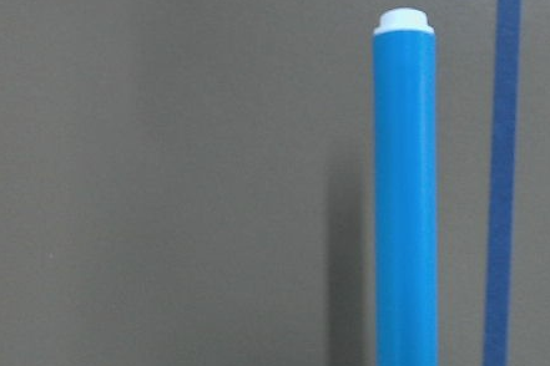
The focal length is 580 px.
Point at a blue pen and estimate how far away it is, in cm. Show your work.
Location: (403, 42)
Opposite edges: (376, 220), (436, 220)
Size in the image = 436 - 376 = 60 px
Real size ≈ 1.6 cm
Distance = focal length · real size / size in the image = 580 · 1.6 / 60 = 15.5 cm
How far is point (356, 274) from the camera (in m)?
0.246
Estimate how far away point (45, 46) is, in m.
0.251
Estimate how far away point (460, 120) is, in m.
0.245
